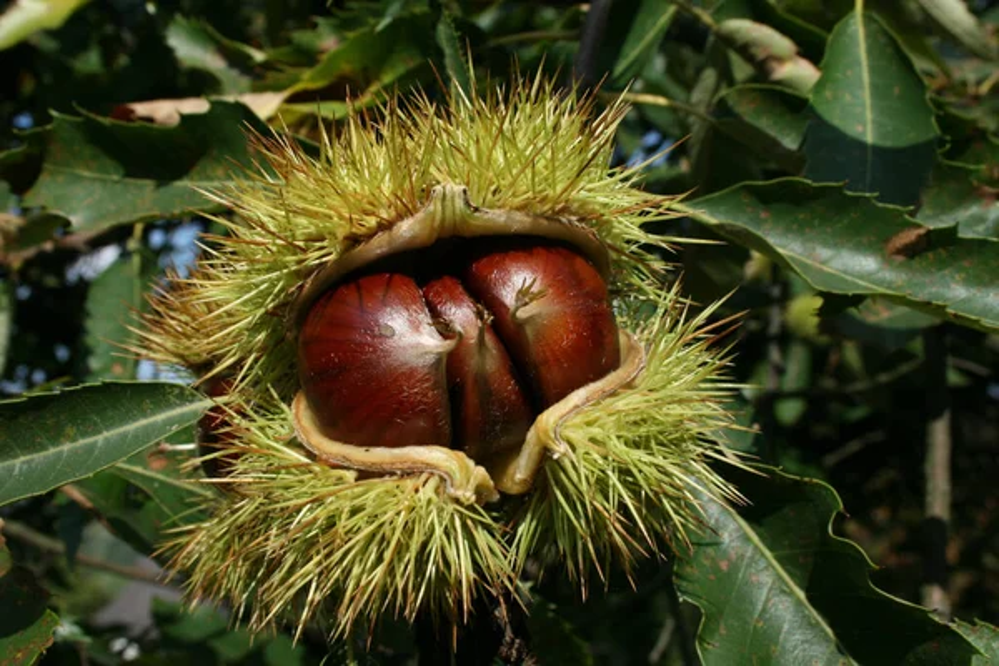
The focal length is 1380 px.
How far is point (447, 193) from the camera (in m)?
0.22
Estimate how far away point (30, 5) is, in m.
0.14
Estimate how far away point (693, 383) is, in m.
0.22
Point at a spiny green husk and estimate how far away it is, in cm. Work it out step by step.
Position in the image: (408, 520)
Endpoints: (228, 600), (623, 110)
Apparent size = √((623 - 228)² + (600 - 110)²) = 629 px
Actual size ≈ 10.0 cm
Depth = focal length · actual size / apparent size = 1380 · 10.0 / 629 = 21.9 cm
